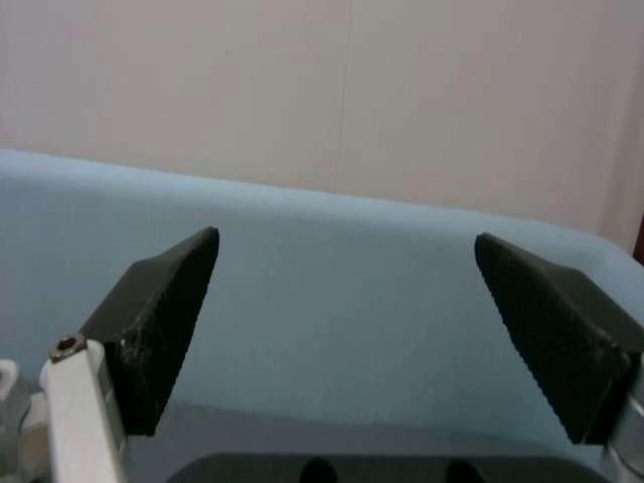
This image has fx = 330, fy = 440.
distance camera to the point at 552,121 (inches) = 18.4
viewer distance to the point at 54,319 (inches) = 16.1
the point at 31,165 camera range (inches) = 15.3
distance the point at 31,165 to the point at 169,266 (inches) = 16.8
